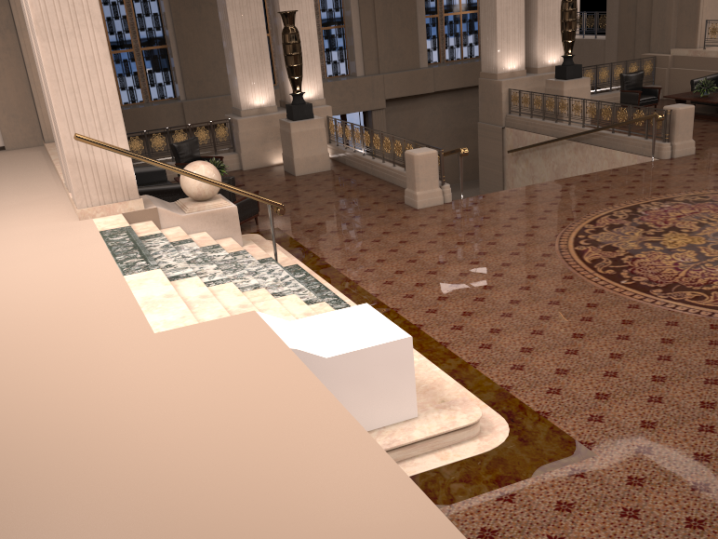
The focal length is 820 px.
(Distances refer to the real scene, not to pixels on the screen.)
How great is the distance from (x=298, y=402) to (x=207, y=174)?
5.93 m

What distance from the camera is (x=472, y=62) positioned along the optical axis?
83.1 feet

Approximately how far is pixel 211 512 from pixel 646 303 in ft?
19.0

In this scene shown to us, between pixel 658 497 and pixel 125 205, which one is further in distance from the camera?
pixel 125 205

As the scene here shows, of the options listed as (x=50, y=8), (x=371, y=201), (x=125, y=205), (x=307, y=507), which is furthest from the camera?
(x=371, y=201)

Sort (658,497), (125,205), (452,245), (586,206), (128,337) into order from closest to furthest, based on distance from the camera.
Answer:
(658,497) → (128,337) → (125,205) → (452,245) → (586,206)

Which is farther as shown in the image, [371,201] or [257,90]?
[257,90]

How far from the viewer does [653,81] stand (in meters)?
20.3

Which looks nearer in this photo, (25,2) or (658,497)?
(658,497)

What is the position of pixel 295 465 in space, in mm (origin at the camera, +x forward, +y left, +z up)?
(4064, 323, -990)

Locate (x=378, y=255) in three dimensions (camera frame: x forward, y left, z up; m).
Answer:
(10.49, -0.25, 0.17)

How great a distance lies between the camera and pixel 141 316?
6.33 meters

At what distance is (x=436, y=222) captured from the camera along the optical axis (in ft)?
38.4

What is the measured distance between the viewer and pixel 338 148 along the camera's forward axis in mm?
16408

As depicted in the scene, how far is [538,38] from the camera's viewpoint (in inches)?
733

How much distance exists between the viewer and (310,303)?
8206 millimetres

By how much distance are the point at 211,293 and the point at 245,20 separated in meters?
10.2

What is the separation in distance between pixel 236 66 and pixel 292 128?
1946mm

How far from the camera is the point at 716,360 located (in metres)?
6.86

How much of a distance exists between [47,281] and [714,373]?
229 inches

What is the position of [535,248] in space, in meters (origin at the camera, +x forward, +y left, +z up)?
(10.20, -2.18, 0.26)

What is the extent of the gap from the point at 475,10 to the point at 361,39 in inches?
162

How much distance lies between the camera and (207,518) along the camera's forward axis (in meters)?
3.69
